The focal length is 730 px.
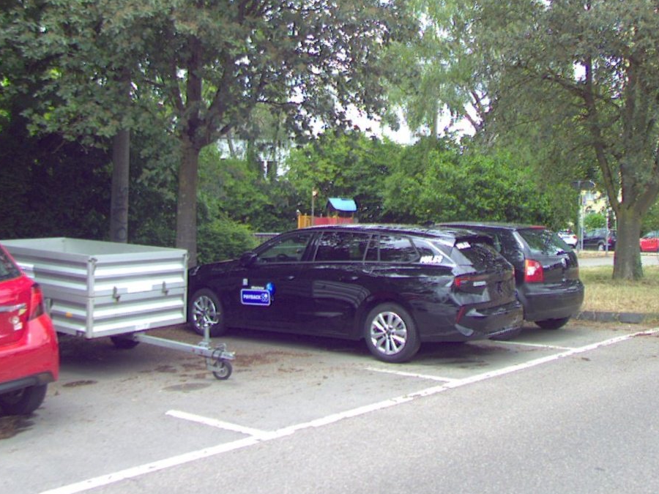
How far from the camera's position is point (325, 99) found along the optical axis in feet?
42.5

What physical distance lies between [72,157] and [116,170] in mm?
1362

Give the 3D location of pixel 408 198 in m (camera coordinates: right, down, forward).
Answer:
(3.21, -1.94, 30.41)

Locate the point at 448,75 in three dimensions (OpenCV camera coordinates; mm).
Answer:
(4294, -6030, 26697)

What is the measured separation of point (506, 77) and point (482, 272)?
25.2 feet

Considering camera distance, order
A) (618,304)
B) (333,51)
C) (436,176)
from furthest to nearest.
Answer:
(436,176)
(618,304)
(333,51)

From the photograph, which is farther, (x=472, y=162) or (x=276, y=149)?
(x=472, y=162)

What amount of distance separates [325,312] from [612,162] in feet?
29.2

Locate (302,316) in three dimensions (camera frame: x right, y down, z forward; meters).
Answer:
(-0.33, 0.78, 8.55)

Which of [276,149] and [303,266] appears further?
[276,149]

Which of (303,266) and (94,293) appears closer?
(94,293)

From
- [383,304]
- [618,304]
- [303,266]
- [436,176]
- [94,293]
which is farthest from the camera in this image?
[436,176]

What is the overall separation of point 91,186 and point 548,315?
10.4 metres

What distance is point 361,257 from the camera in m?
8.16

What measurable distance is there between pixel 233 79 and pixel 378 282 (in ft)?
16.3

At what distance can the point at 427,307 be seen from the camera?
7686mm

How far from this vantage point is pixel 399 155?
31.6m

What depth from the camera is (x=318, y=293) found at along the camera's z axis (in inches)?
340

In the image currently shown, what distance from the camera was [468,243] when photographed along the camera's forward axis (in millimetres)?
7925

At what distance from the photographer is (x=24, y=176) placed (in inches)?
549

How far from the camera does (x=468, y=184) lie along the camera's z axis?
78.6ft

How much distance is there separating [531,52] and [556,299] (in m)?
6.27

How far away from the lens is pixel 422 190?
80.9ft
